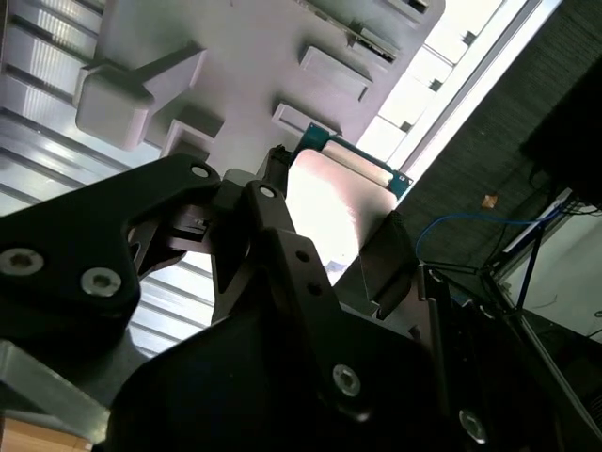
- Estimate how far from the lens the cpu located at (334, 201) is. Report lengths in cm. Tell me briefly.
- It's 14.5 cm away.
- Estimate how far from the lens point (335, 347) is. Report lengths in cm. Tell me briefly.
- It's 6.8 cm away.
- Estimate how far from the lens point (505, 168) is. Report lengths in cm. Tell me briefly.
- It's 120.7 cm away.
- Estimate how far from the lens point (467, 413) is. Report lengths in cm. Tell me briefly.
- It's 7.1 cm away.
- Estimate how far from the lens point (469, 280) is. Report lengths in cm. Tell me briefly.
- It's 135.6 cm away.
